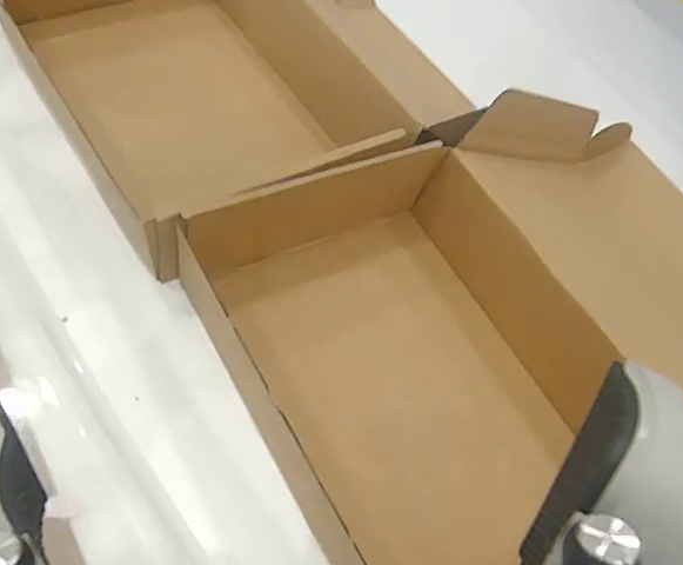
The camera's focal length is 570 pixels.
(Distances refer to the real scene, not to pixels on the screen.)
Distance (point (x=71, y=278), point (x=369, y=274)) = 218mm
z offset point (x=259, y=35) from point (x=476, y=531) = 214mm
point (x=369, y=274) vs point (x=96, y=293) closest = point (x=96, y=293)
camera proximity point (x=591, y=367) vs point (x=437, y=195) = point (x=591, y=367)
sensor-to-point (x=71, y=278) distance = 379mm
